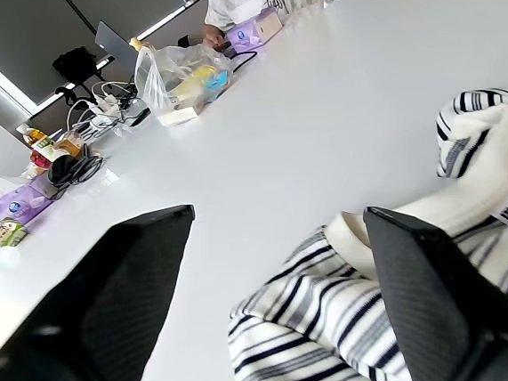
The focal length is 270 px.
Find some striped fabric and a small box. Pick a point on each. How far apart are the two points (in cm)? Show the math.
Striped fabric: pixel (311, 337), depth ≈ 14.1 cm
Small box: pixel (255, 31), depth ≈ 73.8 cm
Offset across the image ≈ 54.7 cm
Depth offset = 73.8 − 14.1 = 59.7 cm
Straight-line distance = √(offset across the image² + depth offset²) = √(54.7² + 59.7²) = 81.0 cm
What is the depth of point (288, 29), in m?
0.72
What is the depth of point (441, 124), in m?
0.19
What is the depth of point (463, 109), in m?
0.18
